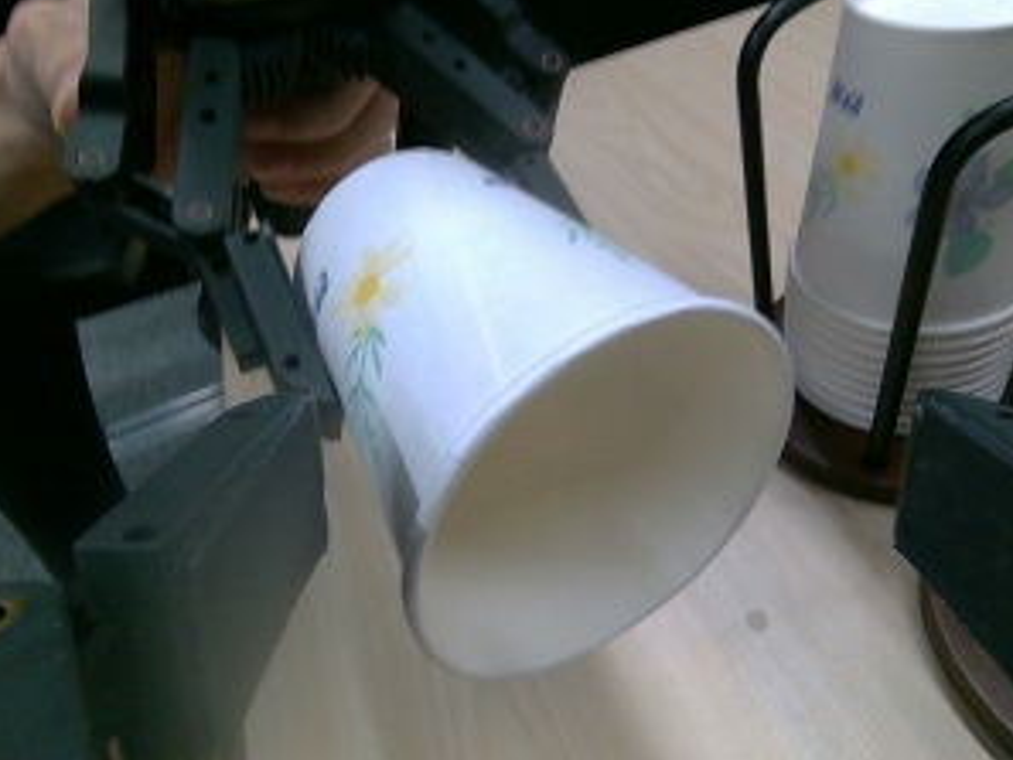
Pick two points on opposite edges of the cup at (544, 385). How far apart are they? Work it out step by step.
Actual size ≈ 5.9 cm
Endpoints: (359, 446), (758, 316)
Size in the image = √((758 − 359)² + (446 − 316)²) = 420 px
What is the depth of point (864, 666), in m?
0.20
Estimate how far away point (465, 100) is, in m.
0.17
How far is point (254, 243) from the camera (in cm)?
13.9
